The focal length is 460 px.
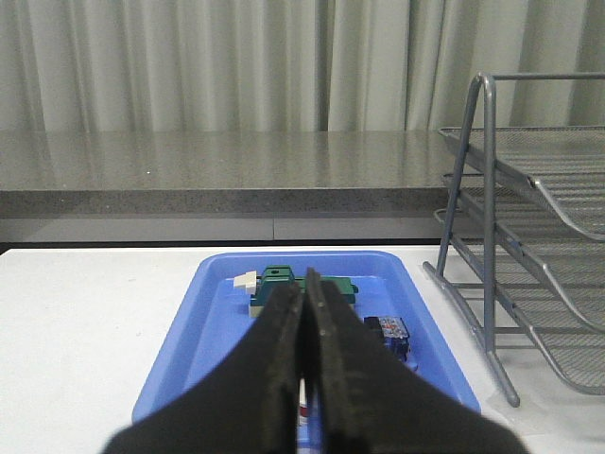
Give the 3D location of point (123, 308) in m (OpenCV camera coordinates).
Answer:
(-0.214, 0.123, 0.556)

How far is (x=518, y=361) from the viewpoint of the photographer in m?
0.454

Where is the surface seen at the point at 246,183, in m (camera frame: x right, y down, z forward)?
(-0.091, -0.037, 0.743)

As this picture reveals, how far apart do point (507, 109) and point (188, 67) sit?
86.8 centimetres

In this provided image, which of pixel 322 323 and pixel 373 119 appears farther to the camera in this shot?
pixel 373 119

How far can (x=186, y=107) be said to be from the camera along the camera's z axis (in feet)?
4.175

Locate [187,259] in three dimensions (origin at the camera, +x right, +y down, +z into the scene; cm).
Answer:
(-17.2, 8.0, 69.1)

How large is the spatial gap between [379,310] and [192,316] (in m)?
0.212

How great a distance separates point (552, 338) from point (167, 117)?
1.062 meters

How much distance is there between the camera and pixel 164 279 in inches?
24.72

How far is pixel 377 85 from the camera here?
4.029 ft

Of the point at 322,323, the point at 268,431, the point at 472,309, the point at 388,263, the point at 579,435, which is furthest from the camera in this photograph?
the point at 388,263

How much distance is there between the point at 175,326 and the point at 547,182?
408 mm

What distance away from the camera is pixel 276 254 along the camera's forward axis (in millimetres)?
627

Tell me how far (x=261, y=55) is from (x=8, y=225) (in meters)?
0.718

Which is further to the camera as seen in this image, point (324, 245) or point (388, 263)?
point (324, 245)

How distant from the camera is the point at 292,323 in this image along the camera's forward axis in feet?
0.320

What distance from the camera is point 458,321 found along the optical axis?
0.526 m

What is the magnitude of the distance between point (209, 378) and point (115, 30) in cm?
130.5

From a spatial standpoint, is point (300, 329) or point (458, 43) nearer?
point (300, 329)

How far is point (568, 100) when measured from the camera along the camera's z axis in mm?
1285

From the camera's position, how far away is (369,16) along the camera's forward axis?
3.851ft

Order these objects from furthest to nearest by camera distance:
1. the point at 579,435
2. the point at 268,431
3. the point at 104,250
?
the point at 104,250 → the point at 579,435 → the point at 268,431
